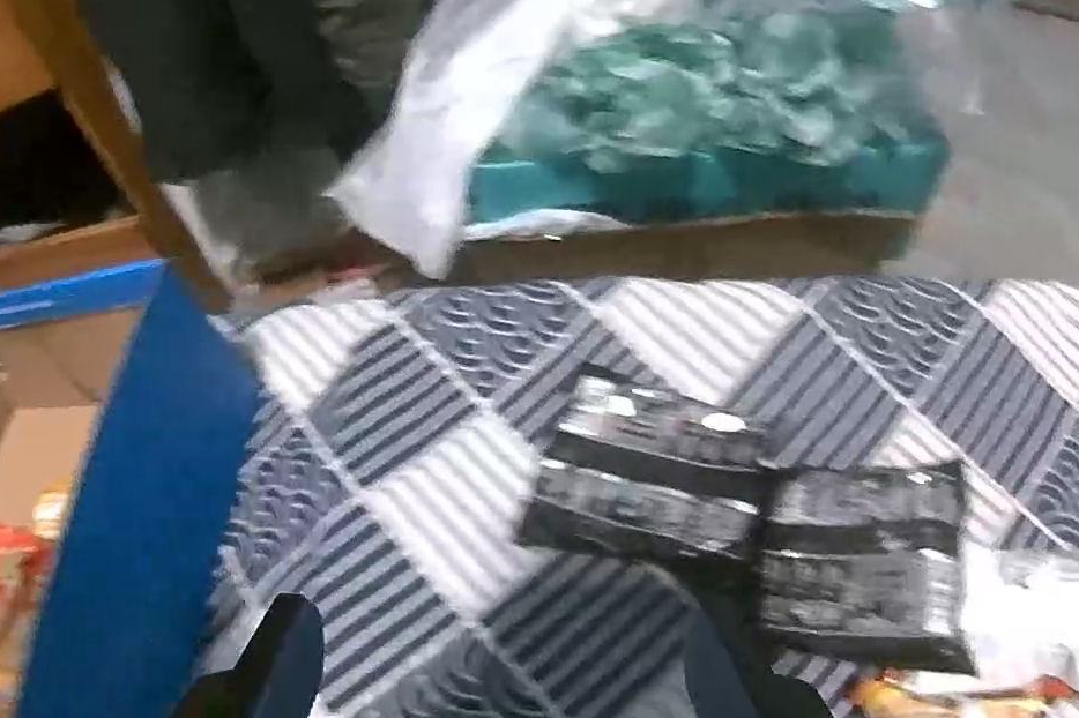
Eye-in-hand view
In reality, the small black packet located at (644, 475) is 95 millimetres wide.
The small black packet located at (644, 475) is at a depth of 296 millimetres.
